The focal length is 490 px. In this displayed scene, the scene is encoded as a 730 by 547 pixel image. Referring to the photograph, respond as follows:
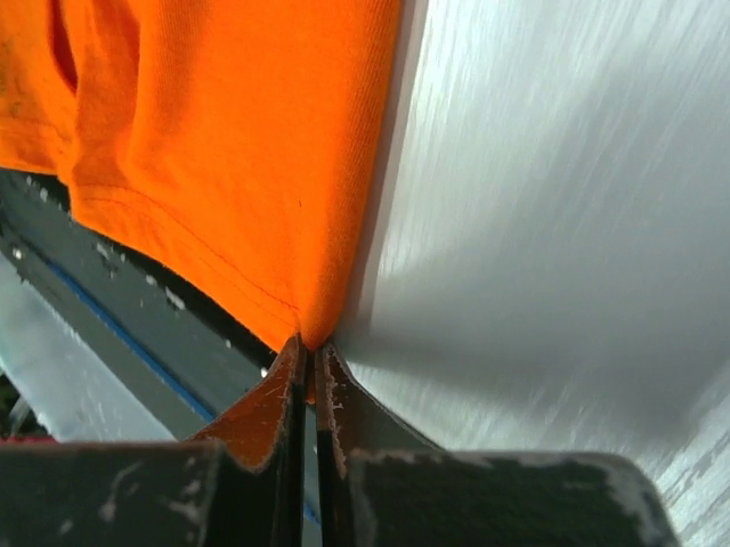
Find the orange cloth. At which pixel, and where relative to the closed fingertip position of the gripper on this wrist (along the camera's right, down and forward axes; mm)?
(219, 138), offset (-25, -59, -14)

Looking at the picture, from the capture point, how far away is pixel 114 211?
0.600 feet

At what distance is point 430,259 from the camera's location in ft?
0.358

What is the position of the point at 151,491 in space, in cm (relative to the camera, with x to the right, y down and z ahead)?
(-1.4, 1.4, 3.1)

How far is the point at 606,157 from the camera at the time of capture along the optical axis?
7.8 centimetres

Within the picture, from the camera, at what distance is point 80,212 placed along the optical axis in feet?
0.626

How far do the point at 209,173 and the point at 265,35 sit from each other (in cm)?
4.7

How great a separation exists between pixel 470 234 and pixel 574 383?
1.42 inches

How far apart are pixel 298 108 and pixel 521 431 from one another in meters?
0.090

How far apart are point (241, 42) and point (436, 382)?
9.6 centimetres

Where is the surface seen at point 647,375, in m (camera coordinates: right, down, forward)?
(0.049, 0.018, 0.090)

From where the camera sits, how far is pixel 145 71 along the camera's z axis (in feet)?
0.437

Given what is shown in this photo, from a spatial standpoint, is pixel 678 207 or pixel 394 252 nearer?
pixel 678 207

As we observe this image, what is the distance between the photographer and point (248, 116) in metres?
0.124

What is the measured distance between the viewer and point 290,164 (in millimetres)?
121

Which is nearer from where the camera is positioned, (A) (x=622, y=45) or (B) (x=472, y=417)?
(A) (x=622, y=45)

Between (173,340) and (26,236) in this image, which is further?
(26,236)

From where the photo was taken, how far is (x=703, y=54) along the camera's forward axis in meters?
0.066
